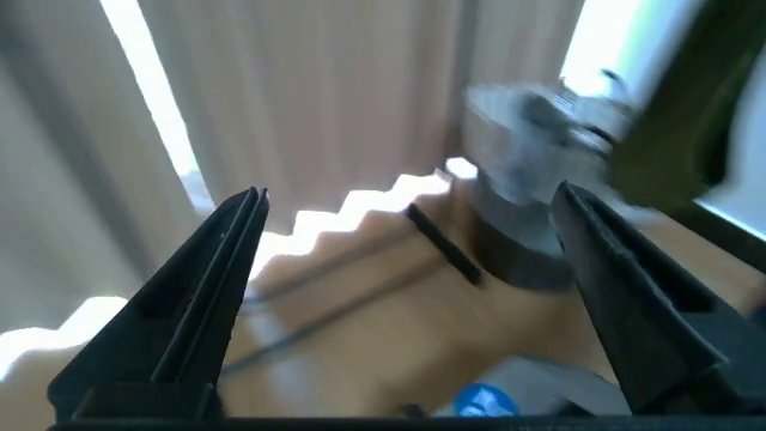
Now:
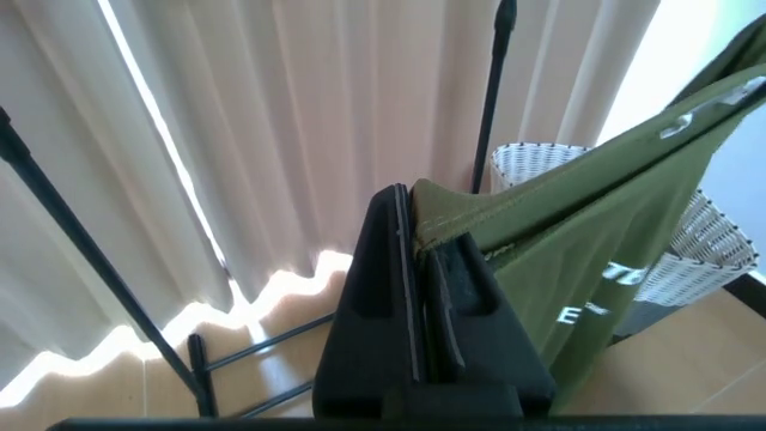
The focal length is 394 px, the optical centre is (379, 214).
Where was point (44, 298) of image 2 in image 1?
[18, 258]
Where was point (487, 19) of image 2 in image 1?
out of view
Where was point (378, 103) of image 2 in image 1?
[356, 48]
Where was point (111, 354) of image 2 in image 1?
[93, 321]
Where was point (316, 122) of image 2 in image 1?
[296, 66]
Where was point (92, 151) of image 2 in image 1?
[67, 91]
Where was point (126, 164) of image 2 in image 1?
[104, 107]
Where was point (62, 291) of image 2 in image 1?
[38, 250]
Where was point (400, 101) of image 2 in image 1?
[377, 46]
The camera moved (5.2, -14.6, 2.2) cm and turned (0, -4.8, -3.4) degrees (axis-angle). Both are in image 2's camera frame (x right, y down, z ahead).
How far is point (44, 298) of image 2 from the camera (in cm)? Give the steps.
Same point in image 1: (18, 258)
Lens distortion: small
Without the rotation = (18, 258) rotated by (0, 4.8, 3.4) degrees = (73, 236)
Parallax in y = 236 − 298 = -62 px
Pixels from centre = 236 − 214 = 22 px
Depth = (focal length × move down − pixels from centre × move ahead) ÷ parallax = (394 × (-14.6) − 22 × 2.2) ÷ (-62) = (-5752.4 − 48.4) ÷ (-62) = -5800.8 ÷ (-62) = 93.6 cm
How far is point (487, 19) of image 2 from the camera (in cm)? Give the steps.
Same point in image 1: out of view, so can't triangulate
Depth ≈ 95.1 cm
